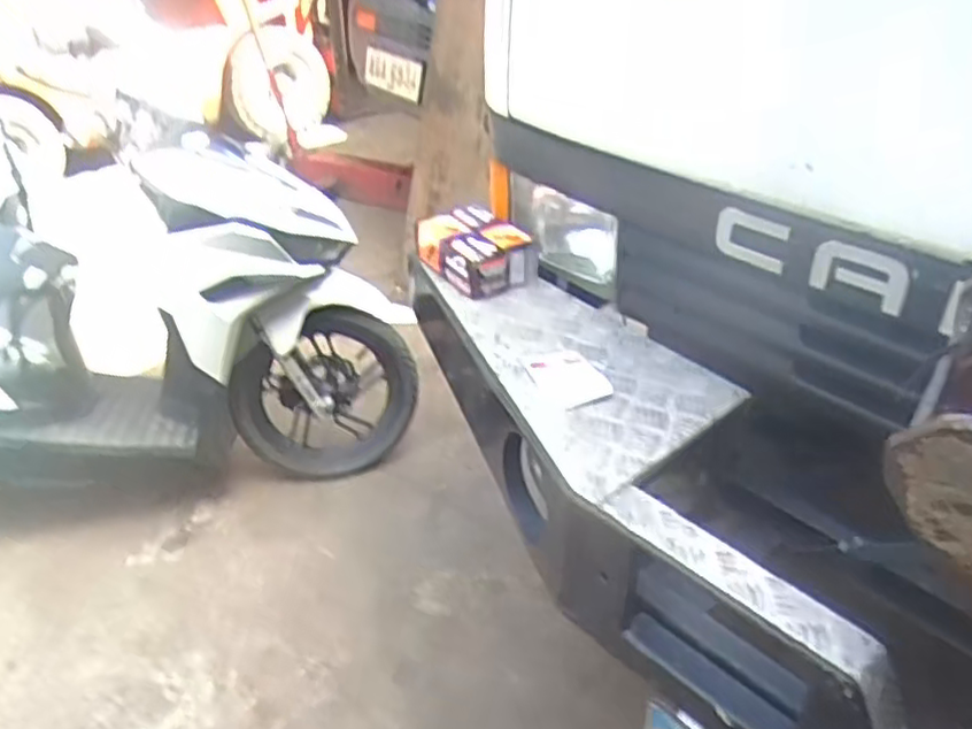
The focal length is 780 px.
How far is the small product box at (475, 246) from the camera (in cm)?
135.3
